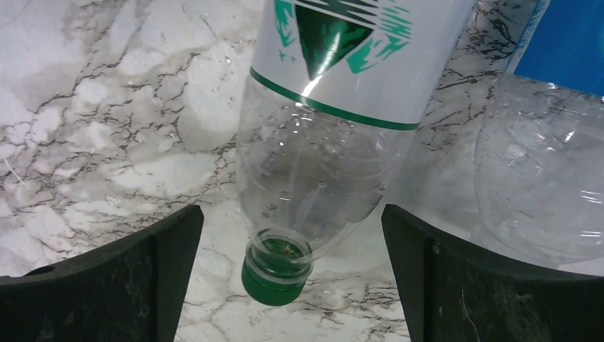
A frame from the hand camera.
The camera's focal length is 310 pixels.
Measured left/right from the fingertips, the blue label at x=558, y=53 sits 3 in to the right.
